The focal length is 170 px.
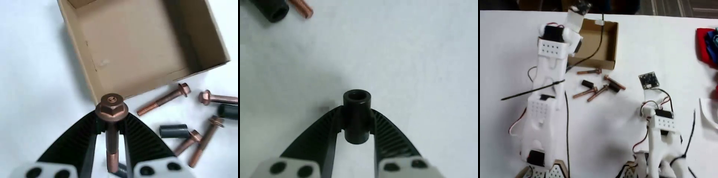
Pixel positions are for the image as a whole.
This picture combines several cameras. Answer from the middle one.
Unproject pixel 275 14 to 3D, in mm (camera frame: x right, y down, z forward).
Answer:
(-65, -56, 126)

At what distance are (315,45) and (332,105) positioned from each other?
5.2 centimetres

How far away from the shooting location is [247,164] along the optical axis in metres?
0.14

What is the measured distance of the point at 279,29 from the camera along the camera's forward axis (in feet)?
0.43

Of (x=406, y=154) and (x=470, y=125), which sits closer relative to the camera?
(x=406, y=154)

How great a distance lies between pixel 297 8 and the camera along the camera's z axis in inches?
5.14

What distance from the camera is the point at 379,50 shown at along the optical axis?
0.478 feet

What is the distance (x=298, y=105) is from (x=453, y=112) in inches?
5.58

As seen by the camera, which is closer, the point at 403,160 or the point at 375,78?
the point at 403,160

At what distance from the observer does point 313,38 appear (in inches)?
5.38

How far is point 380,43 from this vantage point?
0.14 metres

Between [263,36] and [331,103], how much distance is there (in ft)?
0.24

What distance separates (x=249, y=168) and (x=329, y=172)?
9.1cm

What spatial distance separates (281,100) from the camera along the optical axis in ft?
0.45

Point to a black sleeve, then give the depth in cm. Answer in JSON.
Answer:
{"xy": [357, 102], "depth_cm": 11.2}

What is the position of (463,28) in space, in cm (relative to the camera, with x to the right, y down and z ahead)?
(9.2, -5.6, 15.4)

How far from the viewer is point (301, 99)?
140mm

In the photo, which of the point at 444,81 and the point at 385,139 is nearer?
the point at 385,139
